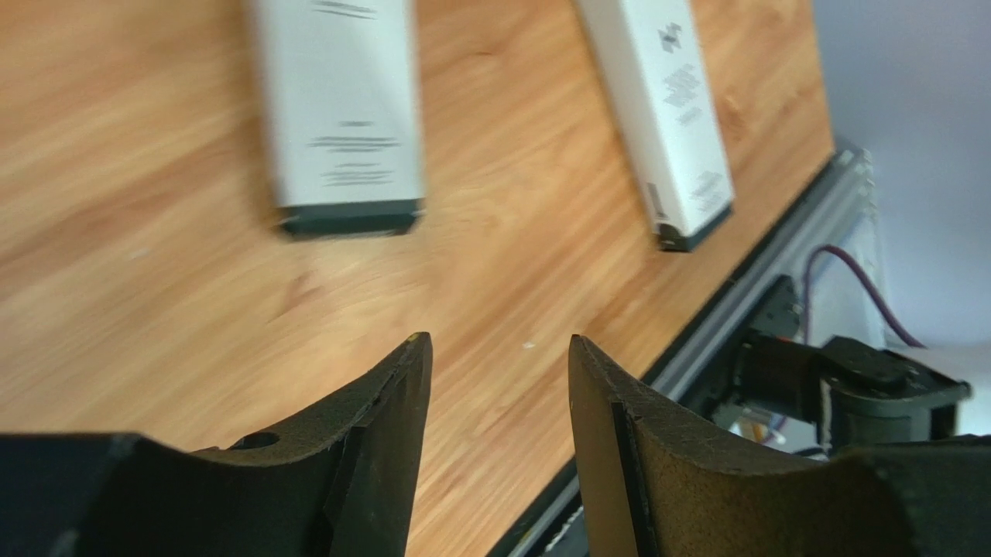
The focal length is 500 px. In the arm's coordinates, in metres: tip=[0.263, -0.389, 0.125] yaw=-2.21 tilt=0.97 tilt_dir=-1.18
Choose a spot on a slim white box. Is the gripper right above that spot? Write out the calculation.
Slim white box: pixel (641, 29)
Spot straight below the gripper: (357, 303)
Error right in the picture ~ 0.149 m
Error up in the picture ~ 0.151 m
Picture right, in the arm's axes = (cos(yaw), sin(yaw)) = (cos(-2.21), sin(-2.21)) = (-0.597, -0.803)
Picture up, in the arm's axes = (-sin(yaw), cos(yaw)) = (0.803, -0.597)
Move = error right * picture right + error up * picture up = 0.149 * (-0.597, -0.803) + 0.151 * (0.803, -0.597) = (0.032, -0.210) m
Goal = tip + move = (0.263, -0.389) + (0.032, -0.210) = (0.295, -0.599) m
Distance to move = sqrt(0.032**2 + (-0.210)**2) = 0.212 m
Lined up (within 0.02 m)? 0.212 >= 0.02, so no
